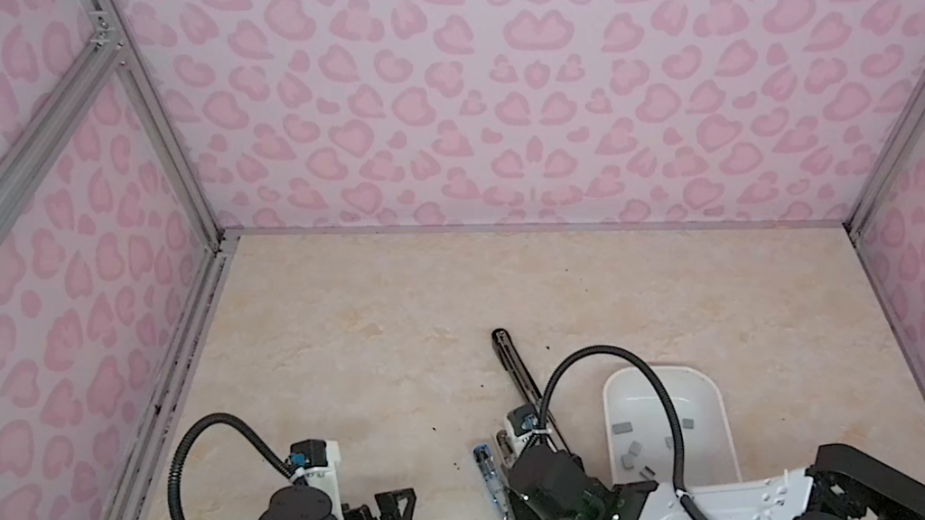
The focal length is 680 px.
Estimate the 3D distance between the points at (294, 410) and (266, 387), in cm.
6.4
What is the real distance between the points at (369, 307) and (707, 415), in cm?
56.0
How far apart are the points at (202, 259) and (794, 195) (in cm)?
109.1
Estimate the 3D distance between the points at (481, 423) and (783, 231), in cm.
67.1
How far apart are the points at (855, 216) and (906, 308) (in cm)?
19.3
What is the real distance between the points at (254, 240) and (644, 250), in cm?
70.9
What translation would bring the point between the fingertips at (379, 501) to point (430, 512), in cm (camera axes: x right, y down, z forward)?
5.2, 4.3, 8.9
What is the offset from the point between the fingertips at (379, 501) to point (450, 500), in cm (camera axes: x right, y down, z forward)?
7.8, 3.0, 9.8
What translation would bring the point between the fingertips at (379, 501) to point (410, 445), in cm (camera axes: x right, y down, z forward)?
1.7, -3.2, 15.2
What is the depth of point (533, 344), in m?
1.075
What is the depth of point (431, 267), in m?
1.182
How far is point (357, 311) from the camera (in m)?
1.121
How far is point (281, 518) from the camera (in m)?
0.601
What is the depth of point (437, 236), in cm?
123.3
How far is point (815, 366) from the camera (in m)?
1.051
